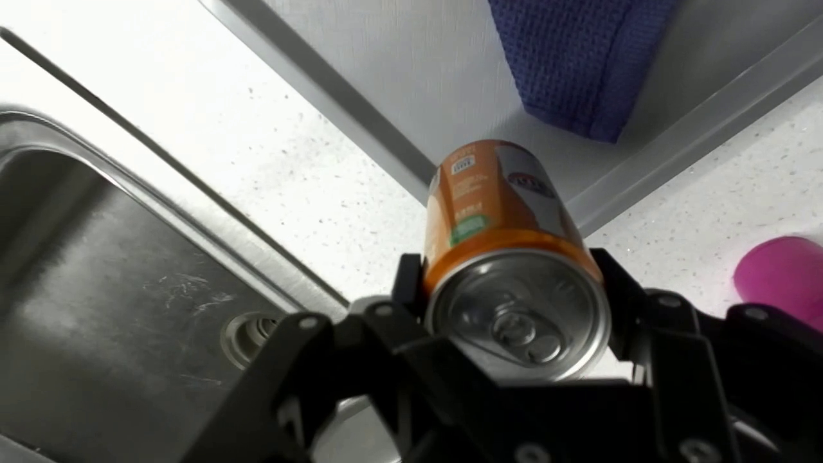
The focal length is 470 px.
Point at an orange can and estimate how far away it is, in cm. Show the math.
Position in the image: (514, 257)
Opposite edges: (424, 260), (593, 260)
Span in the image = 593 − 424 = 169 px
Actual span ≈ 5.0 cm
Distance = focal length × actual span / span in the image = 470 × 5.0 / 169 = 13.9 cm
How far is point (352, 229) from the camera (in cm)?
33.0
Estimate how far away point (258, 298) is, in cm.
54.3
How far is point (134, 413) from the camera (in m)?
0.649
